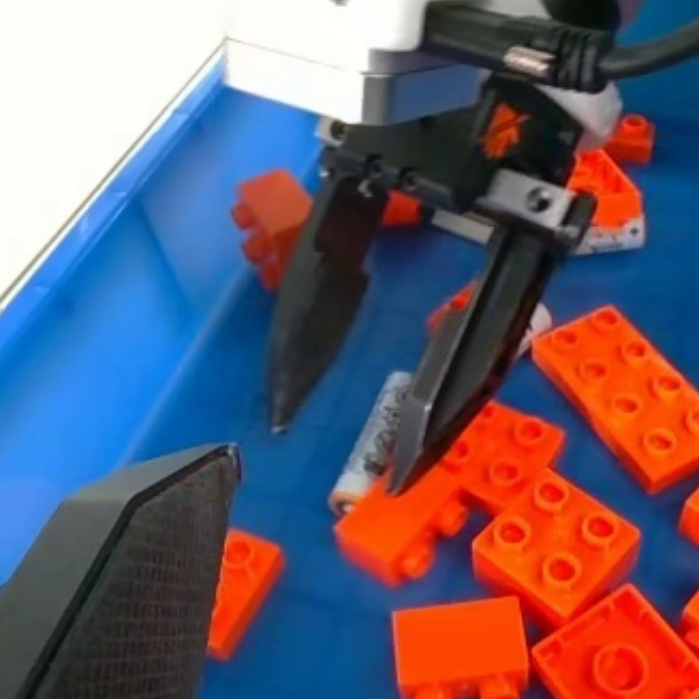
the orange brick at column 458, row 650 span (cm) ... 3
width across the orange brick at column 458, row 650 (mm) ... 21
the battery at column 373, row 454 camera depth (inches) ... 9
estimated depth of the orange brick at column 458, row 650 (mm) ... 189
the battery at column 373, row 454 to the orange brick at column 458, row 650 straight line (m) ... 0.06
